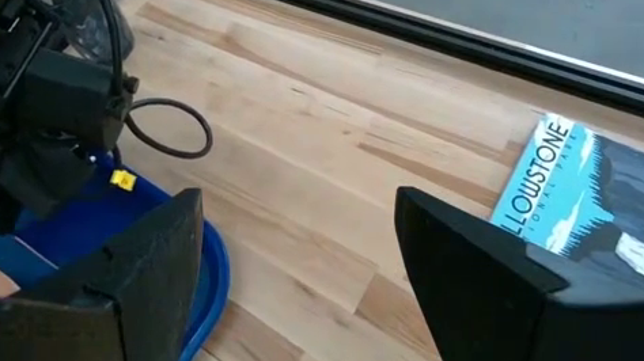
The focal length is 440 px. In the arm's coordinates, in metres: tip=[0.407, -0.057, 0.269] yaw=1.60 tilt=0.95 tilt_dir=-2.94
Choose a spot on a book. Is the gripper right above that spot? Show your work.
Book: at (579, 201)
Going straight down, the gripper lands at: (365, 345)
Gap right in the image ≈ 0.184 m
Gap up in the image ≈ 0.100 m
Image right, in the arm's axes = (cos(yaw), sin(yaw)) = (cos(1.60), sin(1.60)) = (-0.029, 1.000)
Image up, in the arm's axes = (-sin(yaw), cos(yaw)) = (-1.000, -0.029)
Move = gap right · image right + gap up · image up = 0.184 · (-0.029, 1.000) + 0.100 · (-1.000, -0.029) = (-0.105, 0.181) m
Goal = tip + move = (0.407, -0.057) + (-0.105, 0.181) = (0.302, 0.124) m
Distance to move = √((-0.105)² + 0.181²) = 0.209 m
Lined up (within 0.02 m)? 0.209 ≥ 0.02, so no
